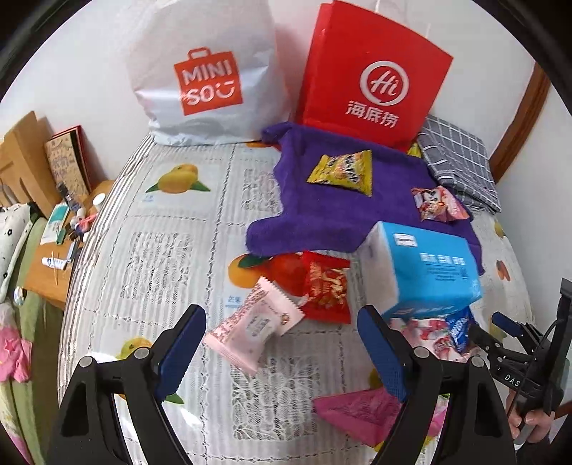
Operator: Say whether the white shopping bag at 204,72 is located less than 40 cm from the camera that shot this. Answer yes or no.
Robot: yes
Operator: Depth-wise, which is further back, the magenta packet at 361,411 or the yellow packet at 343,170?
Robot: the yellow packet
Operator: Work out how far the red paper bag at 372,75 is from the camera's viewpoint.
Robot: about 23.9 cm
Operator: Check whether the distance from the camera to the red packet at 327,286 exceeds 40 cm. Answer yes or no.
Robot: no
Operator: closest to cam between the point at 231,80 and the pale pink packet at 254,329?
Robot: the pale pink packet at 254,329
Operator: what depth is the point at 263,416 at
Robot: about 14.3 cm
